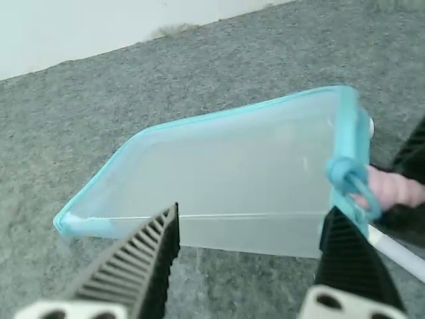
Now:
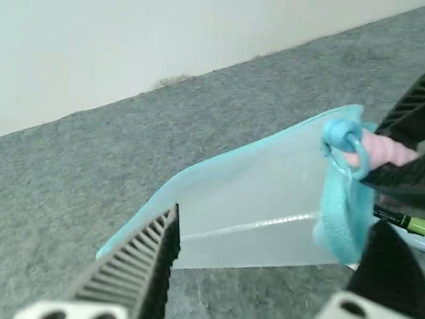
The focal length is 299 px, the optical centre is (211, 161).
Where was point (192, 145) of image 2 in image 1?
[192, 101]
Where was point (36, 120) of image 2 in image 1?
[21, 69]
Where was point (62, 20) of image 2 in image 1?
out of view
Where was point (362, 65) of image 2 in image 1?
[387, 19]
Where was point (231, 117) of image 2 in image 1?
[237, 71]
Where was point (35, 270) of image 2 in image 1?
[17, 229]
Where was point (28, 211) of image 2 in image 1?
[10, 167]
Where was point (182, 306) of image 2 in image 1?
[177, 274]
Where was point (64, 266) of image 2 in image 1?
[49, 226]
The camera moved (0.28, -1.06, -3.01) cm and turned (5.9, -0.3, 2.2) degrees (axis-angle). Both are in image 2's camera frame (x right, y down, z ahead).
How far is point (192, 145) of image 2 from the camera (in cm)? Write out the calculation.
Same point in image 1: (192, 101)
Lens distortion: small
Without the rotation = (192, 101) rotated by (-5.9, 0.3, -2.2) degrees = (192, 133)
Parallax in y = 133 - 145 = -12 px
Pixels from centre = 133 - 161 = -28 px
Depth = (focal length × move down - pixels from centre × move ahead) / parallax = (299 × (-1.06) - (-28) × (-3.01)) / (-12) = (-316.94 - 84.28) / (-12) = -401.22 / (-12) = 33.4 cm
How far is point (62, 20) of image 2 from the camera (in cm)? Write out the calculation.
Same point in image 1: out of view, so can't triangulate
Depth ≈ 34.8 cm
